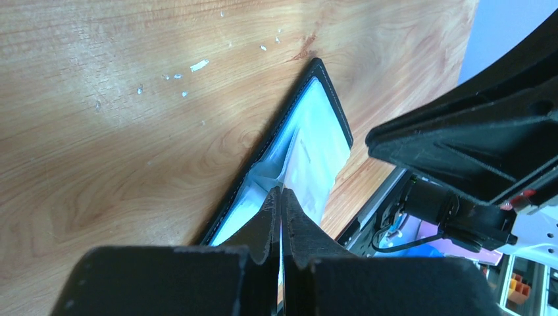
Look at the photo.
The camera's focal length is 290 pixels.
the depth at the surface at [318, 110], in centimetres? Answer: about 18.5 cm
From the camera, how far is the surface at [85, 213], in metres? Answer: about 0.100 m
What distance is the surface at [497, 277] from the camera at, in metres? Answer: about 4.077 m
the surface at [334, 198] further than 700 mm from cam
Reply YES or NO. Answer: NO
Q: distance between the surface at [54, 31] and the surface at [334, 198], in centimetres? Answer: about 23.2 cm
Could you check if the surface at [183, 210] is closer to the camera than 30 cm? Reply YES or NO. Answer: YES
